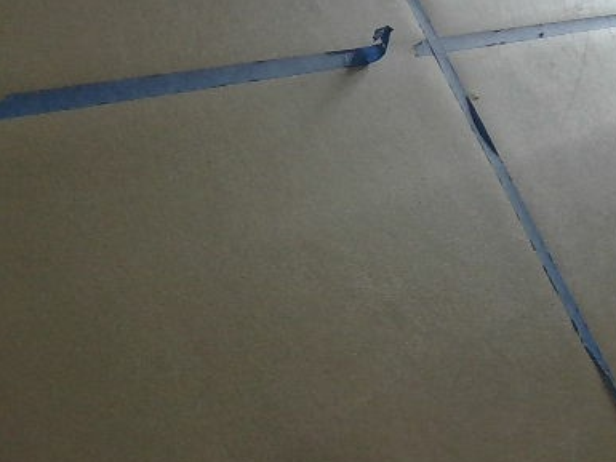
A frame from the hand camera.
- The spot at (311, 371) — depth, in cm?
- about 31.3 cm
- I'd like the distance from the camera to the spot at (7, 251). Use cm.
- about 26.3 cm
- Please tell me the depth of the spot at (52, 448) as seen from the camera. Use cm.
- about 24.8 cm
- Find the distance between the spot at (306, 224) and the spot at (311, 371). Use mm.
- about 67 mm
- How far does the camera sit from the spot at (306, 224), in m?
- about 0.340 m
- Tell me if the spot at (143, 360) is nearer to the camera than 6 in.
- no
